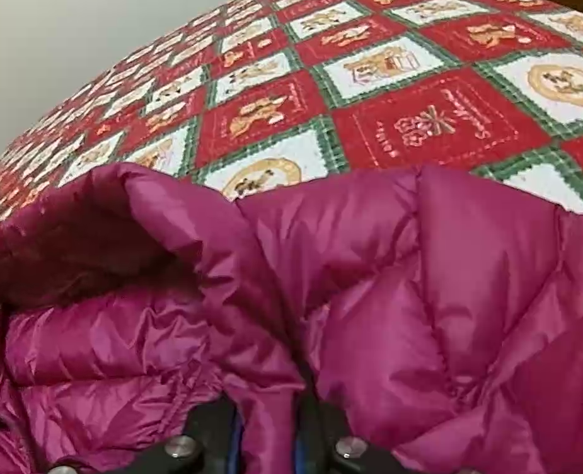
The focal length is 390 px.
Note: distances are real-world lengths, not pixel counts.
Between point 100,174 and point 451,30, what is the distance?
279mm

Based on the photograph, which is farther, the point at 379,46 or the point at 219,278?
the point at 379,46

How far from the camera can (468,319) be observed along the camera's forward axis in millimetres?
91

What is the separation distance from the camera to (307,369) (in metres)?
0.109

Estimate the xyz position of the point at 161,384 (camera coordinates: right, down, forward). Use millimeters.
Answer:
(-48, 55, 131)

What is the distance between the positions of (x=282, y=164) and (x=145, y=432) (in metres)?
0.150

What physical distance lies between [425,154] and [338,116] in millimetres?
71

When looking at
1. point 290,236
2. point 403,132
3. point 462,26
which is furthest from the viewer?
point 462,26

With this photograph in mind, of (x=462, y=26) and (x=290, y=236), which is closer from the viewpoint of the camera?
(x=290, y=236)

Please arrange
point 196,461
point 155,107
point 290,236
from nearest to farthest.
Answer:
1. point 196,461
2. point 290,236
3. point 155,107

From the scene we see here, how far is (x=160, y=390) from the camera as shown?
0.129m

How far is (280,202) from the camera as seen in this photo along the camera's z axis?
5.57 inches

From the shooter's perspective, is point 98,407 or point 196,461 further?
point 98,407

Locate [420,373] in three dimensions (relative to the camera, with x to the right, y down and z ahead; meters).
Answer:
(0.034, 0.035, 0.092)

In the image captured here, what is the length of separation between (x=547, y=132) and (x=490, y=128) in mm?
29

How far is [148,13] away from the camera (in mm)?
1591

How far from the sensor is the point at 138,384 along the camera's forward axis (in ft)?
0.442

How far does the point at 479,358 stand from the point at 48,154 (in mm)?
635

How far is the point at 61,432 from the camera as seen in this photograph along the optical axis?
13.2cm

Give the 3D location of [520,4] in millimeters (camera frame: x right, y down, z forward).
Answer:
(224, -232, 276)

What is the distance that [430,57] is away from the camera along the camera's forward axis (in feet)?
0.781

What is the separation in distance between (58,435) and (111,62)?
2.008 meters

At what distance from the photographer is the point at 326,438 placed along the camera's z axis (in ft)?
0.262
